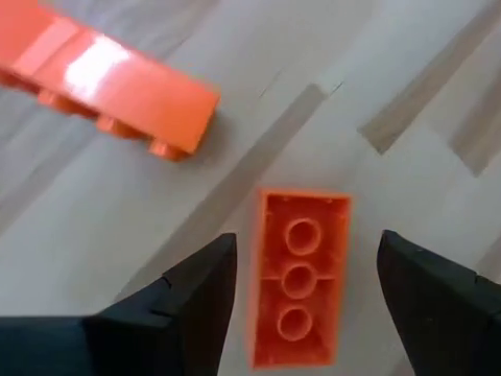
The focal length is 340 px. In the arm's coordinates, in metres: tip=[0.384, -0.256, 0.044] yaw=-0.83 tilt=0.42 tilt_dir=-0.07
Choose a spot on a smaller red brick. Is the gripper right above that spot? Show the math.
Smaller red brick: pixel (299, 274)
Spot straight below the gripper: (297, 245)
Offset right in the image ≈ 0.000 m
Offset up in the image ≈ -0.010 m
Image right, in the arm's axes = (cos(yaw), sin(yaw)) = (cos(-0.83), sin(-0.83)) = (0.675, -0.738)
Image up, in the arm's axes = (-sin(yaw), cos(yaw)) = (0.738, 0.675)
Move = offset right × image right + offset up × image up = 0.000 × (0.675, -0.738) + (-0.010) × (0.738, 0.675) = (-0.007, -0.007) m
Goal = tip + move = (0.384, -0.256) + (-0.007, -0.007) = (0.377, -0.263) m
Length of the move = √((-0.007)² + (-0.007)²) = 0.010 m
Lined up (within 0.02 m)? 0.010 < 0.02, so yes
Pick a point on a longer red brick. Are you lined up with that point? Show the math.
Longer red brick: pixel (89, 76)
Spot straight below the gripper: (297, 245)
Offset right in the image ≈ -0.063 m
Offset up in the image ≈ 0.052 m
Image right, in the arm's axes = (cos(yaw), sin(yaw)) = (cos(-0.83), sin(-0.83)) = (0.675, -0.738)
Image up, in the arm's axes = (-sin(yaw), cos(yaw)) = (0.738, 0.675)
Move = offset right × image right + offset up × image up = -0.063 × (0.675, -0.738) + 0.052 × (0.738, 0.675) = (-0.004, 0.082) m
Goal = tip + move = (0.384, -0.256) + (-0.004, 0.082) = (0.380, -0.174) m
Length of the move = √((-0.004)² + 0.082²) = 0.082 m
Lined up (within 0.02 m)? 0.082 ≥ 0.02, so no
